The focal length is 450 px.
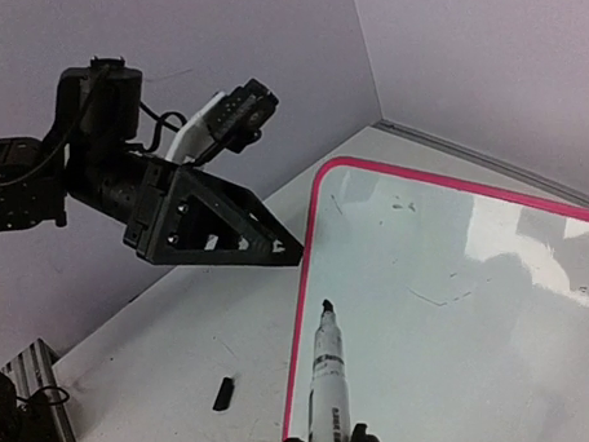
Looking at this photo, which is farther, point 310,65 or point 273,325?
point 310,65

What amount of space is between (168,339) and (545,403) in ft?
1.625

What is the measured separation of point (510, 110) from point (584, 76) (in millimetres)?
146

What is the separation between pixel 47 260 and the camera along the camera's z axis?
0.592 m

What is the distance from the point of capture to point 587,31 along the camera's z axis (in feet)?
1.361

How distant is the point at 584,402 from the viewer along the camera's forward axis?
0.631ft

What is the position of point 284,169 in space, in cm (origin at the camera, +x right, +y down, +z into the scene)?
(-1.8, -9.2, 79.8)

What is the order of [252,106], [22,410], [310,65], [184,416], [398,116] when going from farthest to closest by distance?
[398,116] → [310,65] → [22,410] → [184,416] → [252,106]

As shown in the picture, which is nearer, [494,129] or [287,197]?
[494,129]

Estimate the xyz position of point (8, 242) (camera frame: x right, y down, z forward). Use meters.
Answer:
(-0.407, 0.027, 0.544)

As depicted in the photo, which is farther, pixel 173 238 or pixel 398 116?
pixel 398 116

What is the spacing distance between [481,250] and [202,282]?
0.489 meters

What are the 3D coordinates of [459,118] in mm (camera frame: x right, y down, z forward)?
(275, -175, 699)

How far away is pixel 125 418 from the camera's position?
50.5 centimetres

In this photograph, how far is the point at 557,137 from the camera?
549 mm

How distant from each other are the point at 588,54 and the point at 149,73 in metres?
0.581

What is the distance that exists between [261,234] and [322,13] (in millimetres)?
563

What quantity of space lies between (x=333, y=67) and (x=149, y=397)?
620mm

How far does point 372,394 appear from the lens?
0.284 m

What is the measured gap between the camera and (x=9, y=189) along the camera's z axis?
0.297 m

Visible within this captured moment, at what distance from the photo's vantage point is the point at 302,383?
1.067 ft

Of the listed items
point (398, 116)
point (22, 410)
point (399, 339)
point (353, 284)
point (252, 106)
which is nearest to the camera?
point (399, 339)

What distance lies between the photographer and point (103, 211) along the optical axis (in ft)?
1.107
